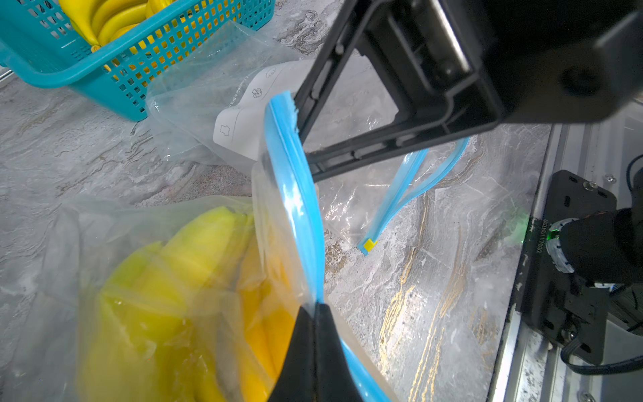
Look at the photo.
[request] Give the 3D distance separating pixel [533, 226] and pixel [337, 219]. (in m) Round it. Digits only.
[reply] 0.24
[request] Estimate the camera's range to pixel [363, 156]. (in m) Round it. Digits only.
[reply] 0.09
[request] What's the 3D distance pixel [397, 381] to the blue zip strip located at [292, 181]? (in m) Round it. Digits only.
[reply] 0.23
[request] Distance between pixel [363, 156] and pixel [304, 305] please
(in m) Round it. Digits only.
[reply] 0.06
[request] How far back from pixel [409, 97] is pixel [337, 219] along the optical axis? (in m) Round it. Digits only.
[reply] 0.17
